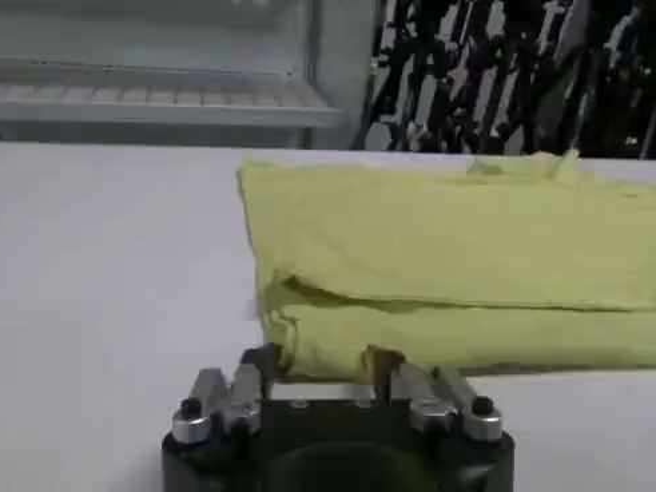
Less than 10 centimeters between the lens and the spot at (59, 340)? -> no
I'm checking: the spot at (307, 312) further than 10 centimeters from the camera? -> yes
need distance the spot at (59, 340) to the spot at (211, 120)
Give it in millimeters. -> About 775 millimeters.
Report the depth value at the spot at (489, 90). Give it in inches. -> It's roughly 49.5 inches from the lens.
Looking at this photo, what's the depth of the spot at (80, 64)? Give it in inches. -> About 43.9 inches.
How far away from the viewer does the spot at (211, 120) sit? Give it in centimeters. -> The spot at (211, 120) sits about 92.3 centimeters away.
